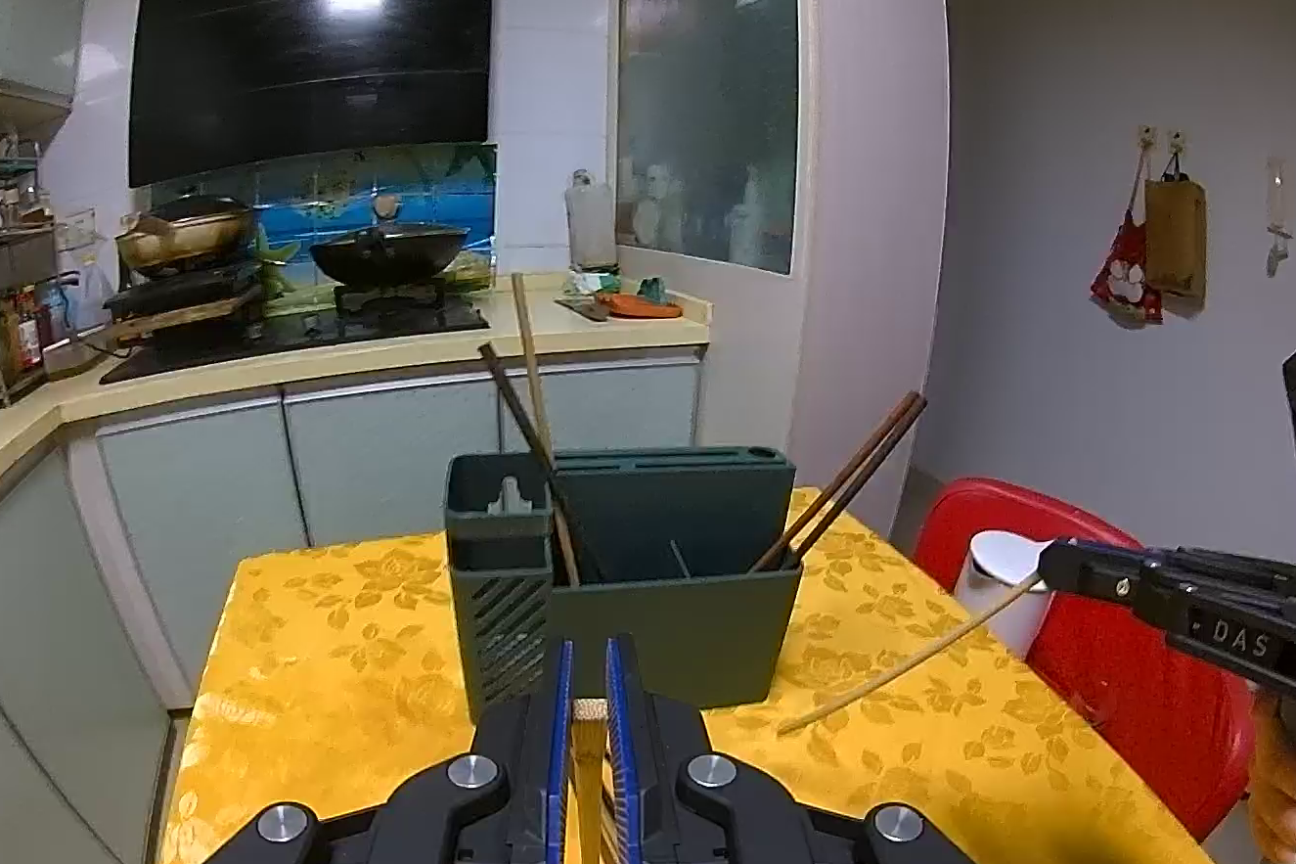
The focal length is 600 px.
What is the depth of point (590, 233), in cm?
136.5
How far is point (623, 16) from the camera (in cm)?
115.1
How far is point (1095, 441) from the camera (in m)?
1.418
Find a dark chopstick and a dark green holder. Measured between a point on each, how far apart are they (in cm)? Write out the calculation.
Dark chopstick: pixel (856, 462), depth ≈ 34.5 cm
Dark green holder: pixel (677, 527), depth ≈ 37.2 cm
Gap across the image ≈ 11.8 cm
Depth gap = 37.2 − 34.5 = 2.7 cm
Straight-line distance = √(gap across the image² + depth gap²) = √(11.8² + 2.7²) = 12.1 cm
